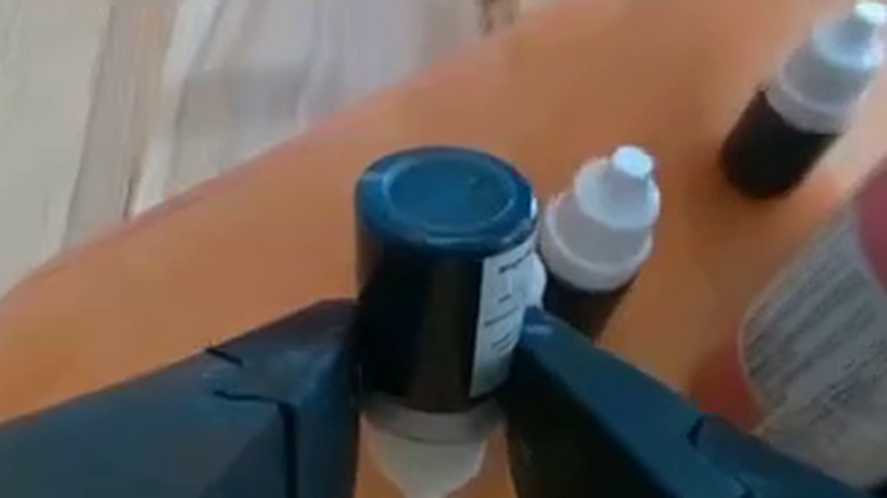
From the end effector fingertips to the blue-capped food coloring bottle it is 2.6 cm.
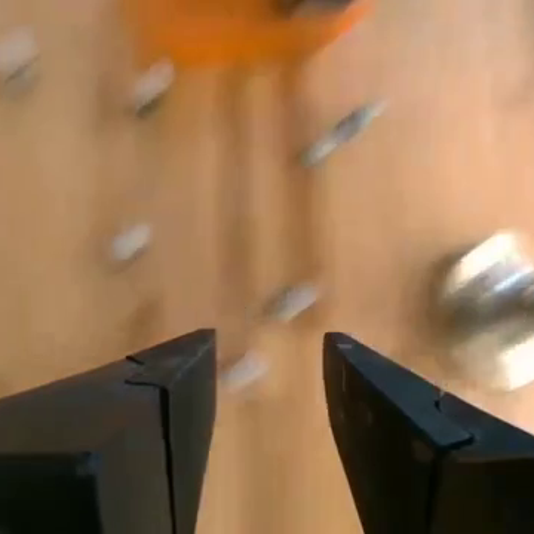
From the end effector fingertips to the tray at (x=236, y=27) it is 33.9 cm.
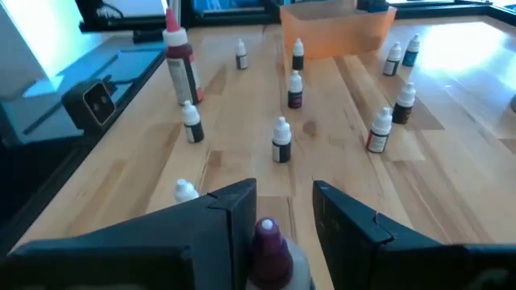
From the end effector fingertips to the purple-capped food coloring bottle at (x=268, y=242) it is 3.1 cm.
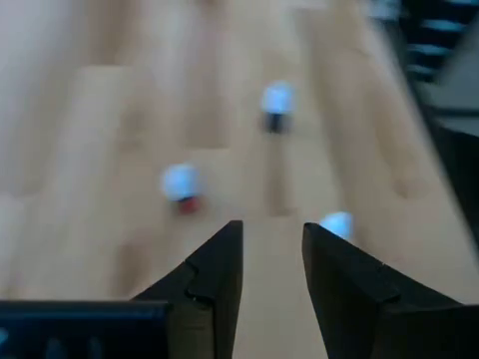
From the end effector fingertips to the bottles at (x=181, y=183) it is 13.5 cm.
